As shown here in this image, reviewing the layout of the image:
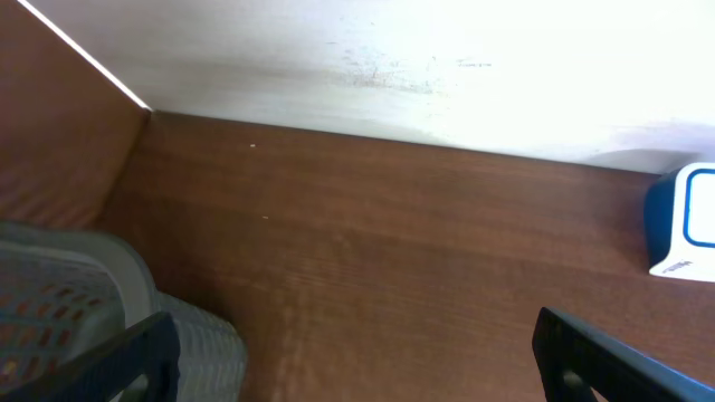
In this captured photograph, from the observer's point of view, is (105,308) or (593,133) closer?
(593,133)

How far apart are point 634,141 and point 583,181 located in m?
0.080

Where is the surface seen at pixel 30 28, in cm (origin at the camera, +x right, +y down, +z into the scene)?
(-43.7, -23.1, 47.9)

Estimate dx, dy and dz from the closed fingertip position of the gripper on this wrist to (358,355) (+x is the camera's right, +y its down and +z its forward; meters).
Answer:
(0.000, 0.158, 0.356)

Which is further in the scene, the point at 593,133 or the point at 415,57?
the point at 593,133

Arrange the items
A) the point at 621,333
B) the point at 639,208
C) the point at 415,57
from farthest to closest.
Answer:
the point at 639,208, the point at 621,333, the point at 415,57

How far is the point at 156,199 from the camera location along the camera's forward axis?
0.575m

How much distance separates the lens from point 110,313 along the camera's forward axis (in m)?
0.507

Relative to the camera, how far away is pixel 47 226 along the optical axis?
51.3 centimetres

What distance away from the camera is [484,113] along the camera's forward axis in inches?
18.13

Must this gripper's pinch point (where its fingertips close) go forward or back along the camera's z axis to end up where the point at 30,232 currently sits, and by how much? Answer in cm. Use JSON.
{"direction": "forward", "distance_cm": 16.0}

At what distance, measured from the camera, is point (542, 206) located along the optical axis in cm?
49.7

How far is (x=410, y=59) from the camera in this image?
0.404 m

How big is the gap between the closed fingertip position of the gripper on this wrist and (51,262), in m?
0.290

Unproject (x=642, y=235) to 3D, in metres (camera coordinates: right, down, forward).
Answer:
(0.370, 0.043, 0.467)

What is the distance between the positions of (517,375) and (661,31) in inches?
14.79

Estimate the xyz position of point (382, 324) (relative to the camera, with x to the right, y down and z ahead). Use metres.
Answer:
(0.031, 0.156, 0.463)

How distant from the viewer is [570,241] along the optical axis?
0.474 metres

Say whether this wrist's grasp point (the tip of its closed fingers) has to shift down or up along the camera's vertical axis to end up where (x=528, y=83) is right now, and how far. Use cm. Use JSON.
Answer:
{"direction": "up", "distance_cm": 16.4}

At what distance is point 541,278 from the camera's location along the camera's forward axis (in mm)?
461

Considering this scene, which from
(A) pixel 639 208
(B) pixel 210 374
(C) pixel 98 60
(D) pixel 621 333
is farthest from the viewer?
(C) pixel 98 60

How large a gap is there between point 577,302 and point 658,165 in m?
0.217

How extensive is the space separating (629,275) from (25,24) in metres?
0.844

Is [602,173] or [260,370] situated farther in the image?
[602,173]

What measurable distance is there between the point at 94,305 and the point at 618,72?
0.695 meters

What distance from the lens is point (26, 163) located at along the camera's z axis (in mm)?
484

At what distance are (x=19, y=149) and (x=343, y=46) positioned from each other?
1.476ft
